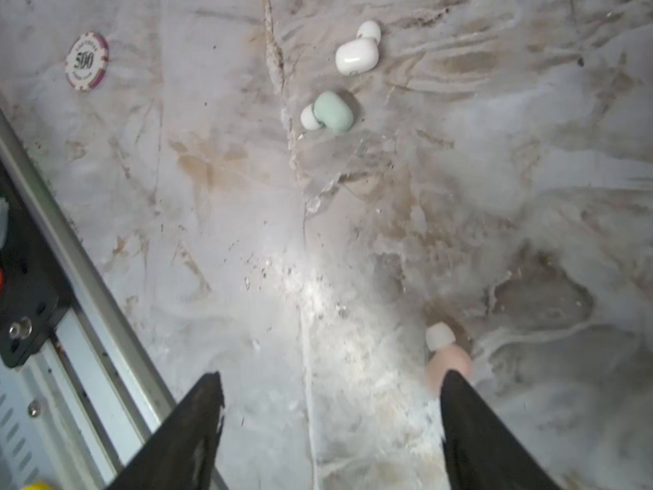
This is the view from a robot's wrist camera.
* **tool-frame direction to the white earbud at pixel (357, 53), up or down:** Up.
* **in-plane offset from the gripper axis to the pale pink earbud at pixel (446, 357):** 4.9 centimetres right, 3.3 centimetres down.
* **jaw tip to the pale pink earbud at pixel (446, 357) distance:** 7.0 centimetres.
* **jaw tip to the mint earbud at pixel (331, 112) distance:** 11.6 centimetres.
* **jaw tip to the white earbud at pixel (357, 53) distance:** 13.6 centimetres.
